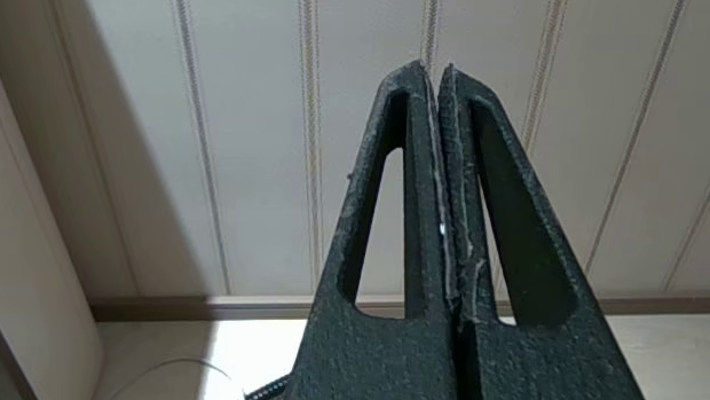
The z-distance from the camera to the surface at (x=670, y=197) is 63.5 cm.
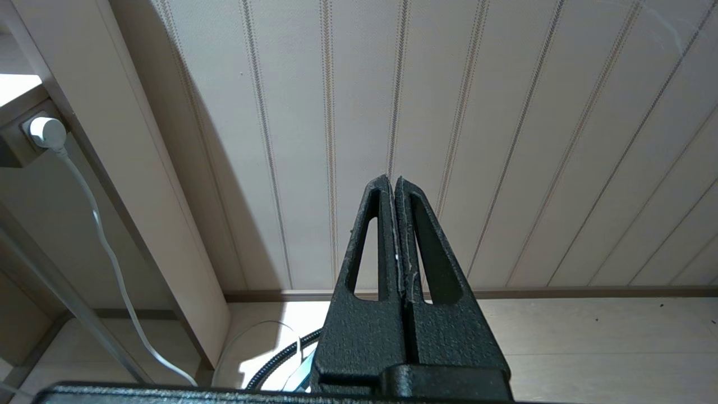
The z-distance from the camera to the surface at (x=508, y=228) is 61.6 cm.
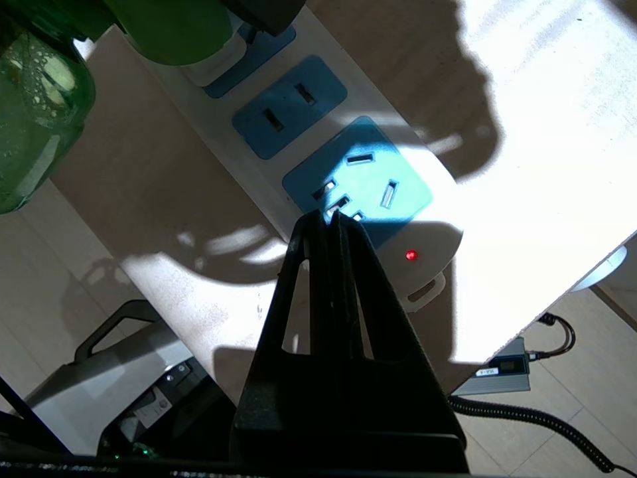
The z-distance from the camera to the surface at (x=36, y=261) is 96.6 cm.
